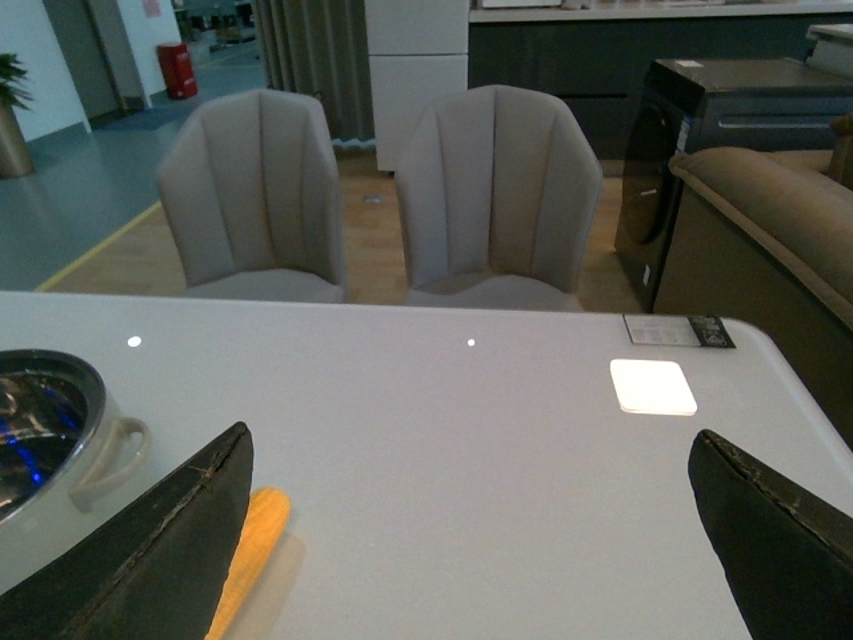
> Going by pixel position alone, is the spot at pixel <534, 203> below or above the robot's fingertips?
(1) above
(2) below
(1) above
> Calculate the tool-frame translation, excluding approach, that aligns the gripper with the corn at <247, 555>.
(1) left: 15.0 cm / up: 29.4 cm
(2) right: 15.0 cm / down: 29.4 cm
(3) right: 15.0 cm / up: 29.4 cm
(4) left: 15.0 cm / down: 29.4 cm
(4) left: 15.0 cm / down: 29.4 cm
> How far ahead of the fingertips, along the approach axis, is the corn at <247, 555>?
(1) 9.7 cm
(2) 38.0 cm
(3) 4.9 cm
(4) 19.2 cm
(4) 19.2 cm
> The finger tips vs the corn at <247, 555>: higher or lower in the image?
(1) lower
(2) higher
(2) higher
